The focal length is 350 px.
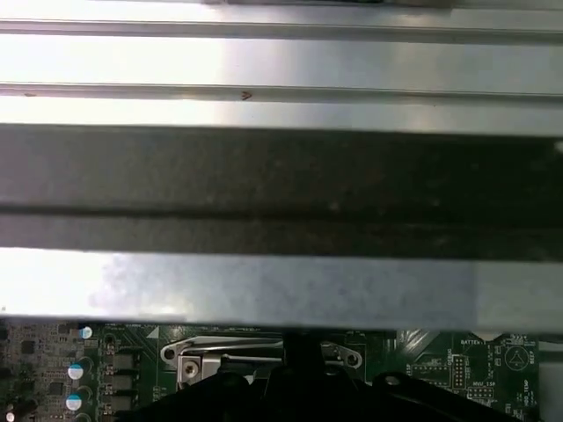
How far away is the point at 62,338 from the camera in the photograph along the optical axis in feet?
0.590

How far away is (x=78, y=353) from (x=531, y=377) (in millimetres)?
234

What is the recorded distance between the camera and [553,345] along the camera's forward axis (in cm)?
19.2

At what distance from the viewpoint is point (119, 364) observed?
172 mm

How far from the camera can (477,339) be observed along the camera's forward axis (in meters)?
0.178

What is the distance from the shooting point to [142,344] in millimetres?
179

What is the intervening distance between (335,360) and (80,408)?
0.437ft

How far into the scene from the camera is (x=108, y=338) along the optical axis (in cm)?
18.0

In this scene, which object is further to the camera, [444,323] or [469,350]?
[469,350]

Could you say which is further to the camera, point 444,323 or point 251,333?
point 251,333

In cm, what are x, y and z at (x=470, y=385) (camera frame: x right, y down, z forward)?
(9.8, 8.8, 17.7)

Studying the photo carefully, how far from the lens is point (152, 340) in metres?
0.179

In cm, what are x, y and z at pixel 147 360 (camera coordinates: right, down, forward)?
(-6.8, 7.5, 17.9)

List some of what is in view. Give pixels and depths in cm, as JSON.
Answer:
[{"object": "green board", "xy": [466, 364], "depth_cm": 17.8}, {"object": "cover", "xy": [198, 364], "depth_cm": 17.4}]

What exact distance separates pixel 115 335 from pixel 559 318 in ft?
0.617

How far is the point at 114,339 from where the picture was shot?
0.589ft

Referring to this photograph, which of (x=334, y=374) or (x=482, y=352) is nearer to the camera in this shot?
(x=334, y=374)
